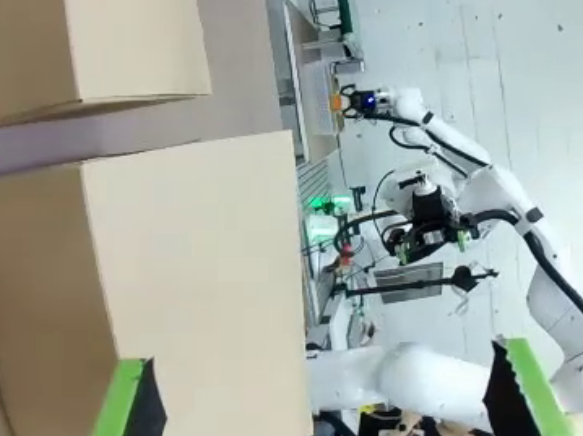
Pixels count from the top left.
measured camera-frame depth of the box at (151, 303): 300mm
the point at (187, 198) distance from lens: 345mm
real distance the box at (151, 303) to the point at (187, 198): 73mm
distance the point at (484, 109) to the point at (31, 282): 3829mm
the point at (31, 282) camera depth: 274mm
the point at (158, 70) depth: 335mm
